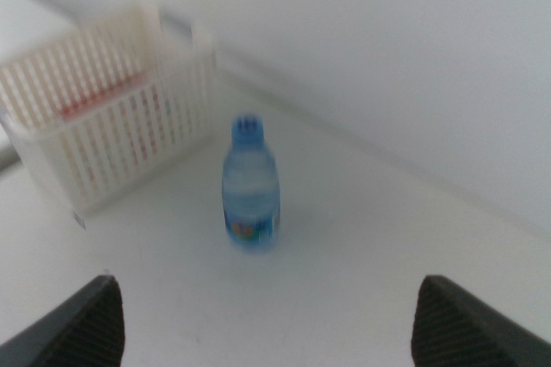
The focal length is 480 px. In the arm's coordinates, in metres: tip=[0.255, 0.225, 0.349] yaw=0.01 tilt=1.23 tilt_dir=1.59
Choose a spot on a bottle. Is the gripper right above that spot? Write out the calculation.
Bottle: pixel (251, 186)
Where the gripper would land: below the image
Error right in the image ≈ -0.004 m
Error up in the image ≈ 0.307 m
Image right, in the arm's axes = (cos(yaw), sin(yaw)) = (cos(0.01), sin(0.01)) = (1.000, 0.010)
Image up, in the arm's axes = (-sin(yaw), cos(yaw)) = (-0.010, 1.000)
Move = error right × image right + error up × image up = -0.004 × (1.000, 0.010) + 0.307 × (-0.010, 1.000) = (-0.007, 0.307) m
Goal = tip + move = (0.255, 0.225) + (-0.007, 0.307) = (0.248, 0.532) m
Length of the move = √((-0.007)² + 0.307²) = 0.307 m
Lined up (within 0.02 m)? 0.307 ≥ 0.02, so no
